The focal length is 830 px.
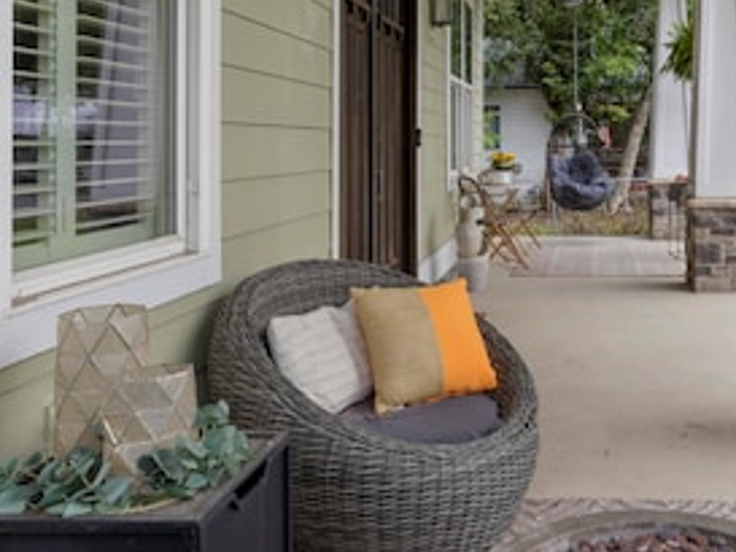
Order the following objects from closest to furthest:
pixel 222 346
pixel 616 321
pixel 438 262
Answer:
pixel 222 346, pixel 616 321, pixel 438 262

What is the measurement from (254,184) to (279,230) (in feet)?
0.97

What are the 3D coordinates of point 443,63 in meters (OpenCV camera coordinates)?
(0.62, -1.76, 6.74)

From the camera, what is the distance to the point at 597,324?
17.2 feet

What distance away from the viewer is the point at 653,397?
12.1 ft

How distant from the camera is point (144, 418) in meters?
1.66

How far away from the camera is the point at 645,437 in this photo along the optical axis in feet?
10.5

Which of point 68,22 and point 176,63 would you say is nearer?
point 68,22

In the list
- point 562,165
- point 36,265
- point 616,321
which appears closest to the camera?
point 36,265

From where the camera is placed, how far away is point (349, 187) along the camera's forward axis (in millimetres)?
4411

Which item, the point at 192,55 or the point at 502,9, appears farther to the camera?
the point at 502,9

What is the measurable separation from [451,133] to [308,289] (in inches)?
190

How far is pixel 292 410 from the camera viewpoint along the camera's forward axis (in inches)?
87.6

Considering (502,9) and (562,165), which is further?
(502,9)

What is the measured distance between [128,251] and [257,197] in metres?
0.75

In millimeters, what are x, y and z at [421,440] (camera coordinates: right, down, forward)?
(166, 449, 2408)

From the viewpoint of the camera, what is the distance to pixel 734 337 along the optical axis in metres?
4.69

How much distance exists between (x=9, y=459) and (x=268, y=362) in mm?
695

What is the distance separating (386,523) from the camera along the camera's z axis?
2252 mm

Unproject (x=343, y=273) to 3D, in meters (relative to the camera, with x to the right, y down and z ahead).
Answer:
(-0.07, -0.02, 3.05)

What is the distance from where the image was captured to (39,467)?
1676mm

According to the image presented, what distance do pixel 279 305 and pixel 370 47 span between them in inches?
97.6

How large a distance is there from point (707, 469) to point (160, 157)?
2.06 m
